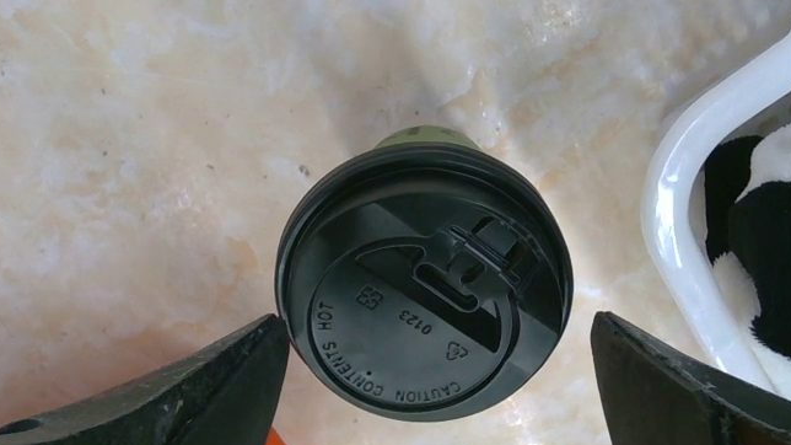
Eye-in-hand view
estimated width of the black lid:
0.077 m.
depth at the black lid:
0.136 m.
